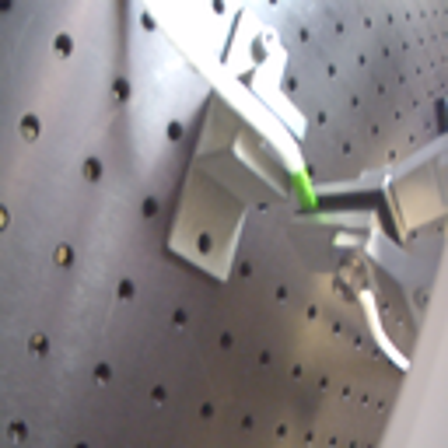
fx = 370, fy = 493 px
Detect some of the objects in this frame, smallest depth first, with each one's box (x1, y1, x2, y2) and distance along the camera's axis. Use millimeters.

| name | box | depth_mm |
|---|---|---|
| silver metal bracket | [168, 10, 308, 280] | 133 |
| silver metal block | [168, 94, 290, 280] | 134 |

